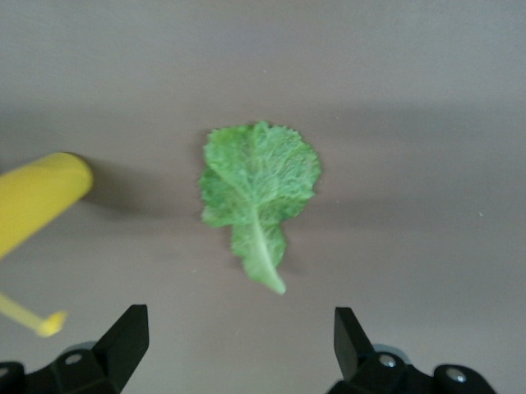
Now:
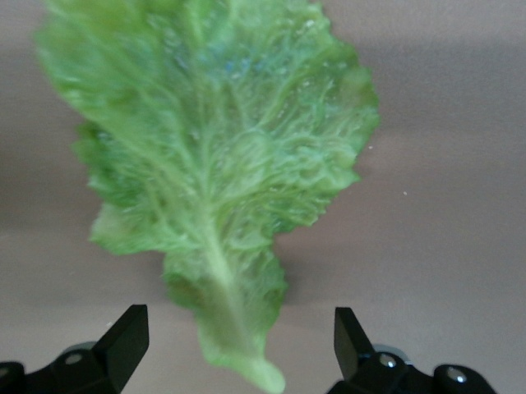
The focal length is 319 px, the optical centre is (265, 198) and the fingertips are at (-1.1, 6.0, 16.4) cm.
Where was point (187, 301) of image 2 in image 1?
[242, 248]
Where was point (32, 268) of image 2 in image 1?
[164, 237]
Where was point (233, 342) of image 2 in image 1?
[262, 267]
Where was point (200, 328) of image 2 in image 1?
[247, 261]
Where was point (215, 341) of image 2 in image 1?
[254, 267]
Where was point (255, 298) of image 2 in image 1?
[271, 248]
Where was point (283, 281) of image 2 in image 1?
[283, 242]
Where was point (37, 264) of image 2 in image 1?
[166, 236]
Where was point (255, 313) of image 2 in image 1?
[272, 254]
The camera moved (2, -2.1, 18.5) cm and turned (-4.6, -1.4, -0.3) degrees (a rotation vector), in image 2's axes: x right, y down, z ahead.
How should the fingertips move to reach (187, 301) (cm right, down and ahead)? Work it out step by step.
Match in image 1: (242, 248)
Lens distortion: small
With the camera's turn undone = (242, 248) rotated by (4.6, 1.4, 0.3) degrees = (250, 222)
Parallax in y = 222 - 301 = -79 px
Pixels from centre = 222 - 198 = 24 px
Depth = (focal length * move down - pixels from centre * move ahead) / parallax = (319 * (-2.1) - 24 * 18.5) / (-79) = (-669.9 - 444) / (-79) = -1113.9 / (-79) = 14.1 cm
Right of the camera = (x - centre x) * depth / focal length = (187 - 265) * 14.1 / 319 = -3.4 cm
Down from the camera = (y - centre y) * depth / focal length = (301 - 198) * 14.1 / 319 = 4.6 cm
From the fingertips = (right, down, depth) - fingertips = (-3.4, 4.6, 14.1) - (-1.1, 6.0, 16.4) = (-2.3, -1.4, -2.3) cm
Is that point where the fingertips would close? maybe
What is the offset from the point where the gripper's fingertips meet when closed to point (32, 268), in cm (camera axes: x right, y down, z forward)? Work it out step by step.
Match in image 1: (164, 237)
Lens distortion: small
With the camera's turn undone = (164, 237) rotated by (4.6, 1.4, 0.3) degrees = (173, 211)
Parallax in x = 173 - 32 = 141 px
Pixels from centre = 173 - 265 = -92 px
Depth = (focal length * move right - pixels from centre * move ahead) / parallax = (319 * 2 - (-92) * 18.5) / 141 = (638 - (-1702)) / 141 = 2340 / 141 = 16.6 cm
Right of the camera ~ -12.3 cm
Down from the camera ~ 3.7 cm
From the fingertips = (right, down, depth) - fingertips = (-12.3, 3.7, 16.6) - (-1.1, 6.0, 16.4) = (-11.2, -2.3, 0.2) cm
Is that point where the fingertips would close? no
